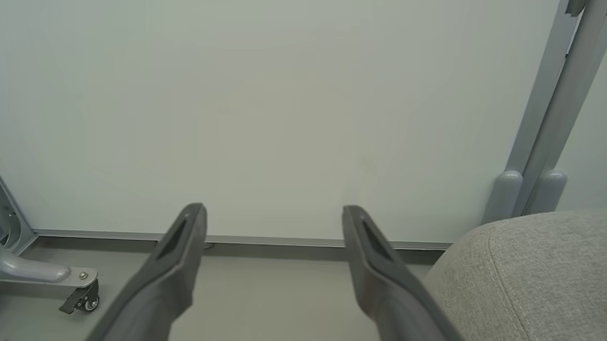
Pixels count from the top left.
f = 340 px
I'd like the distance from the camera to point column 301, row 156. Round it. 58 cm.
Does point column 142, row 16 appear deeper in the image than point column 530, row 134? No.
what is distance of the floor at column 269, row 334 to the camera
Round it. 58 cm.
